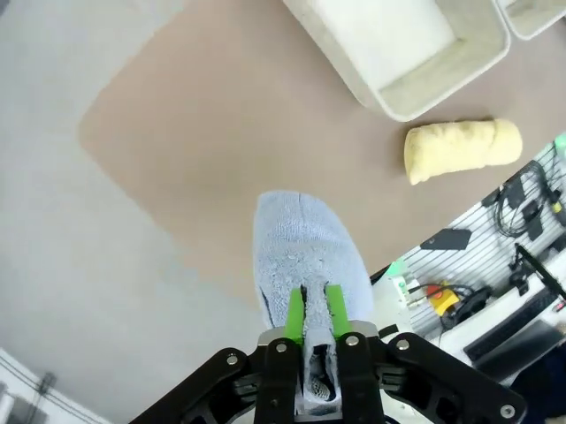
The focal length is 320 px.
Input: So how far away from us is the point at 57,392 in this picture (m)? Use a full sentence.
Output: The point at 57,392 sits 2.613 m from the camera.
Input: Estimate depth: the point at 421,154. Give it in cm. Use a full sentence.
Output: Relative to the camera, the point at 421,154 sits at a depth of 43.6 cm.
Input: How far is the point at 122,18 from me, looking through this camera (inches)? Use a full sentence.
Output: The point at 122,18 has a depth from the camera of 41.6 in.
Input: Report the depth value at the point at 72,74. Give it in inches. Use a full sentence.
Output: The point at 72,74 appears at a camera distance of 45.3 in.
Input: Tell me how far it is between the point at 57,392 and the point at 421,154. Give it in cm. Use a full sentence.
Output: The Euclidean distance from the point at 57,392 to the point at 421,154 measures 410.9 cm.
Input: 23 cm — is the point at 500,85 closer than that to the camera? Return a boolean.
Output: false
